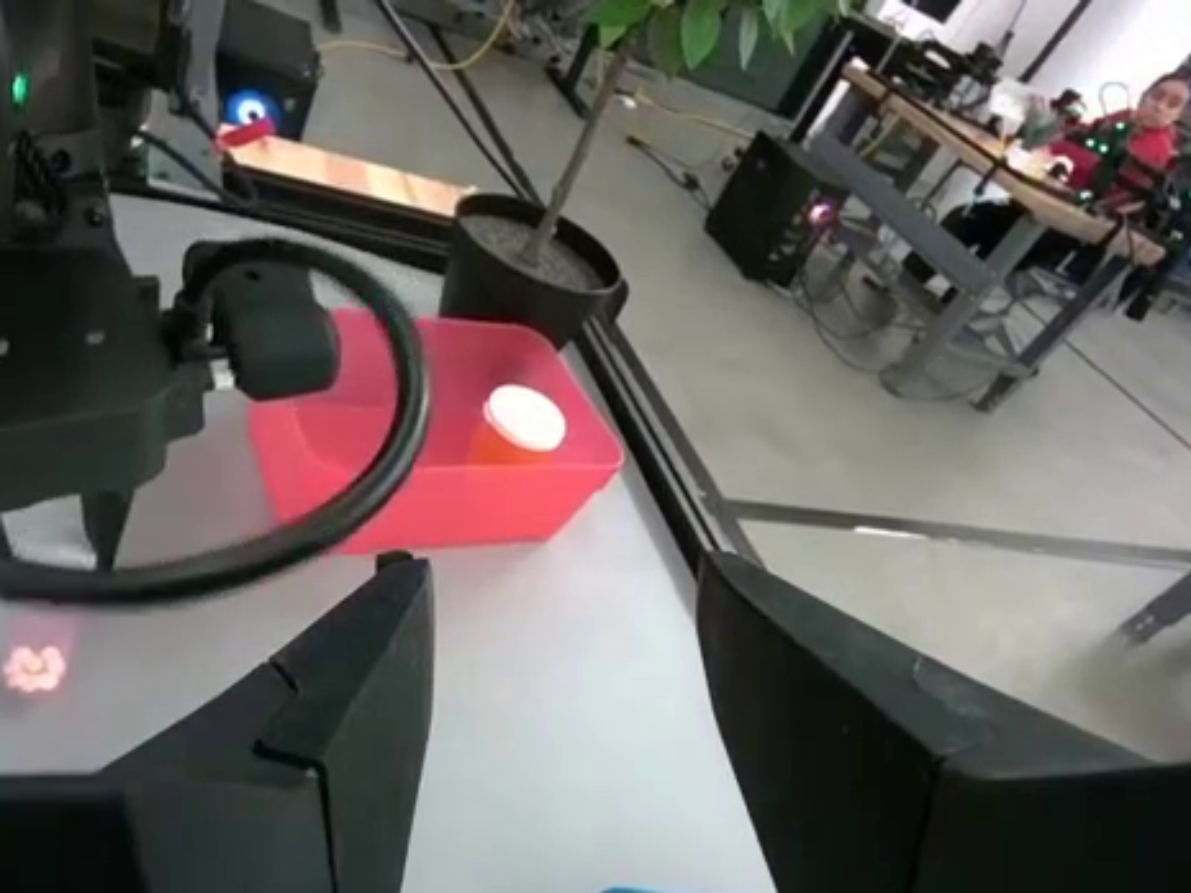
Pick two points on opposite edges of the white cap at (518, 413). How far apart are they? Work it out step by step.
Real size ≈ 4.4 cm
Endpoints: (492, 397), (562, 440)
Size in the image = sqrt((562 - 492)^2 + (440 - 397)^2) = 82 px
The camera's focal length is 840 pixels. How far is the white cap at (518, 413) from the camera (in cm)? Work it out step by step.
Depth = focal length * real size / size in the image = 840 * 4.4 / 82 = 45.1 cm
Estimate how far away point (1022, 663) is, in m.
2.120
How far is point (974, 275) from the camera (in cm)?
292.9
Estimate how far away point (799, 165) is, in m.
3.306
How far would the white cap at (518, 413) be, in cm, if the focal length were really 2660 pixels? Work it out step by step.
Depth = focal length * real size / size in the image = 2660 * 4.4 / 82 = 142.7 cm
